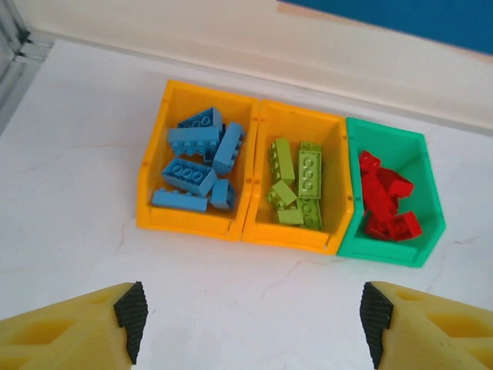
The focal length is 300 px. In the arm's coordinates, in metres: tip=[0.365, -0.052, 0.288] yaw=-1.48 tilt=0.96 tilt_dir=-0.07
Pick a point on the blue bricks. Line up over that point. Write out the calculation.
Blue bricks: at (196, 166)
Where the gripper would land: (195, 333)
Error right in the picture ≈ -0.015 m
Error up in the picture ≈ 0.188 m
Picture right, in the arm's axes = (cos(yaw), sin(yaw)) = (cos(-1.48), sin(-1.48)) = (0.091, -0.996)
Picture up, in the arm's axes = (-sin(yaw), cos(yaw)) = (0.996, 0.091)
Move = error right × picture right + error up × picture up = -0.015 × (0.091, -0.996) + 0.188 × (0.996, 0.091) = (0.186, 0.032) m
Target = tip + move = (0.365, -0.052) + (0.186, 0.032) = (0.551, -0.020) m
Distance to move = √(0.186² + 0.032²) = 0.189 m
Lined up already (within 0.02 m)? 0.189 ≥ 0.02, so no
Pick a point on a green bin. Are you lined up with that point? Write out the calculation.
Green bin: at (381, 253)
Where the gripper would land: (195, 333)
Error right in the picture ≈ 0.222 m
Error up in the picture ≈ 0.090 m
Picture right, in the arm's axes = (cos(yaw), sin(yaw)) = (cos(-1.48), sin(-1.48)) = (0.091, -0.996)
Picture up, in the arm's axes = (-sin(yaw), cos(yaw)) = (0.996, 0.091)
Move = error right × picture right + error up × picture up = 0.222 × (0.091, -0.996) + 0.090 × (0.996, 0.091) = (0.110, -0.213) m
Target = tip + move = (0.365, -0.052) + (0.110, -0.213) = (0.475, -0.265) m
Distance to move = √(0.110² + (-0.213)²) = 0.240 m
Lined up (within 0.02 m)? 0.240 ≥ 0.02, so no
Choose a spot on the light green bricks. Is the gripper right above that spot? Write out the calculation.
Light green bricks: at (302, 185)
Where the gripper would land: (195, 333)
Error right in the picture ≈ 0.127 m
Error up in the picture ≈ 0.180 m
Picture right, in the arm's axes = (cos(yaw), sin(yaw)) = (cos(-1.48), sin(-1.48)) = (0.091, -0.996)
Picture up, in the arm's axes = (-sin(yaw), cos(yaw)) = (0.996, 0.091)
Move = error right × picture right + error up × picture up = 0.127 × (0.091, -0.996) + 0.180 × (0.996, 0.091) = (0.191, -0.110) m
Target = tip + move = (0.365, -0.052) + (0.191, -0.110) = (0.556, -0.162) m
Distance to move = √(0.191² + (-0.110)²) = 0.220 m
Lined up (within 0.02 m)? 0.220 ≥ 0.02, so no
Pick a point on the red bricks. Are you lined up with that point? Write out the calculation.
Red bricks: at (387, 202)
Where the gripper would land: (195, 333)
Error right in the picture ≈ 0.239 m
Error up in the picture ≈ 0.157 m
Picture right, in the arm's axes = (cos(yaw), sin(yaw)) = (cos(-1.48), sin(-1.48)) = (0.091, -0.996)
Picture up, in the arm's axes = (-sin(yaw), cos(yaw)) = (0.996, 0.091)
Move = error right × picture right + error up × picture up = 0.239 × (0.091, -0.996) + 0.157 × (0.996, 0.091) = (0.178, -0.224) m
Target = tip + move = (0.365, -0.052) + (0.178, -0.224) = (0.543, -0.276) m
Distance to move = √(0.178² + (-0.224)²) = 0.286 m
Lined up (within 0.02 m)? 0.286 ≥ 0.02, so no
